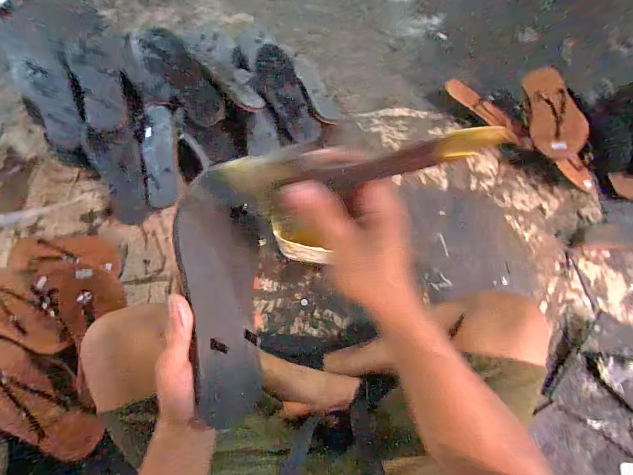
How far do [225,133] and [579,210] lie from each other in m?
0.778

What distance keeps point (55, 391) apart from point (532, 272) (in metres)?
0.885

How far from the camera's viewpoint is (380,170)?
234 mm

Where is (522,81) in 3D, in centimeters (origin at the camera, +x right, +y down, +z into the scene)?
(46.4, -35.1, 71.3)

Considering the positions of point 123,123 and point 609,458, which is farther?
point 123,123

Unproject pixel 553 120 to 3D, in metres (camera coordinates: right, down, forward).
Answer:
(0.485, -0.239, 0.649)

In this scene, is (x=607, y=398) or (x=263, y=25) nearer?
(x=607, y=398)

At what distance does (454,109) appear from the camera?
30.54 inches

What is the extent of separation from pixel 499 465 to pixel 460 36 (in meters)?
0.920

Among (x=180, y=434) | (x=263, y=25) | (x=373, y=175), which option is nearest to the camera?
(x=373, y=175)

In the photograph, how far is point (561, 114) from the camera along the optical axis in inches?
24.99

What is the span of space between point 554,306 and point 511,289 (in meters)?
0.082

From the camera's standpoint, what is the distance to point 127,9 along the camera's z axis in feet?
2.750

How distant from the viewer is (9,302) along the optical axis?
21.75 inches

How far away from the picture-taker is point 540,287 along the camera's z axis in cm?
61.8

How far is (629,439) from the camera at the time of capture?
19.97 inches

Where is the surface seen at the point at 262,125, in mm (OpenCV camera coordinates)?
(-123, -255, 719)

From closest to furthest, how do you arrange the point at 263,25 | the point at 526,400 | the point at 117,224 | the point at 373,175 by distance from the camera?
1. the point at 373,175
2. the point at 526,400
3. the point at 117,224
4. the point at 263,25

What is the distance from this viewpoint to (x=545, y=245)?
25.29 inches

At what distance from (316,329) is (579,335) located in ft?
1.547

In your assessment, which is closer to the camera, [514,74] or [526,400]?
[526,400]

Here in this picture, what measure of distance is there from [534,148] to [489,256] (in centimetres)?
26.8

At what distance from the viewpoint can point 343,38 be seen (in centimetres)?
88.8
